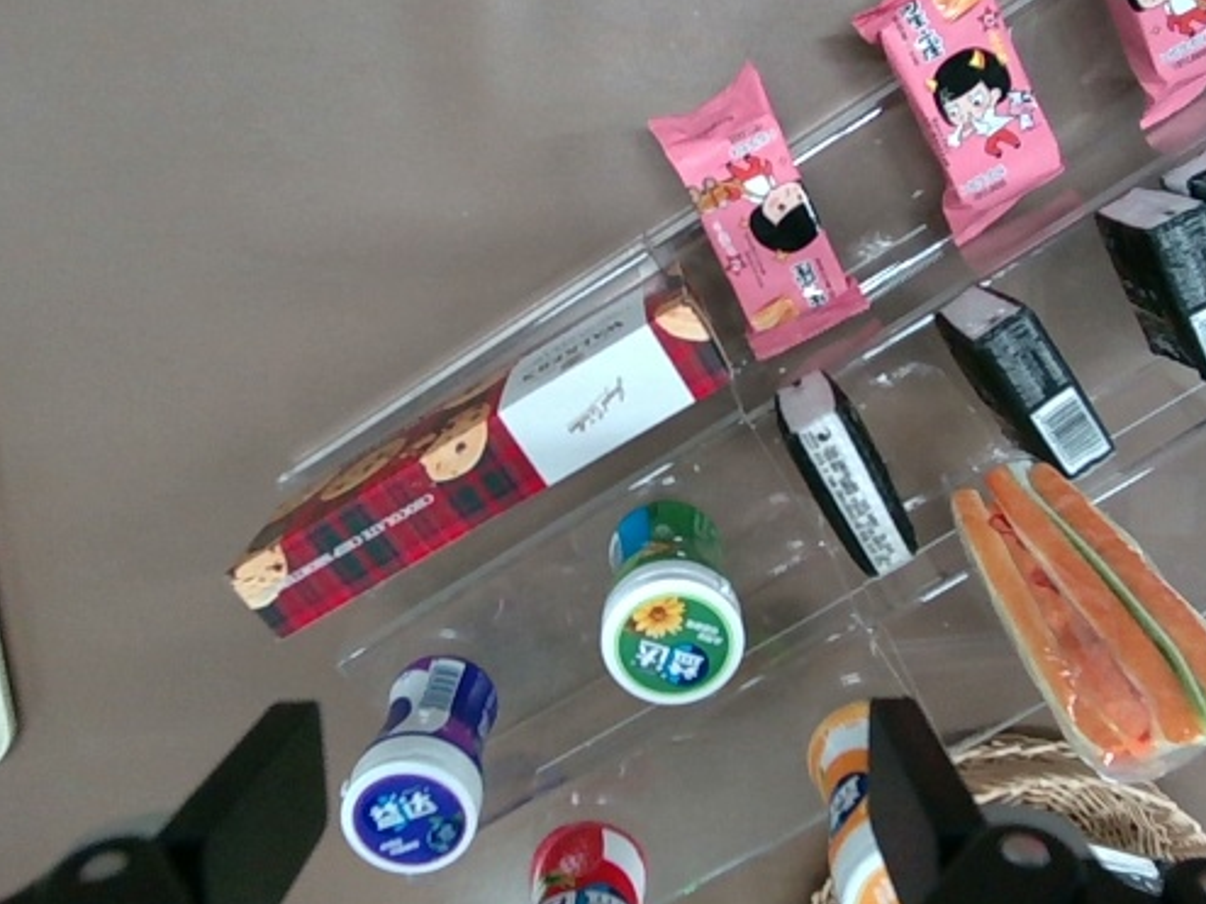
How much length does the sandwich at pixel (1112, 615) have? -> approx. 4.7in
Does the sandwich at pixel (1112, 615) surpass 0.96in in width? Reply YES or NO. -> YES
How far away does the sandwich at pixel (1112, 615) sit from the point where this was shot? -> approx. 12.0in
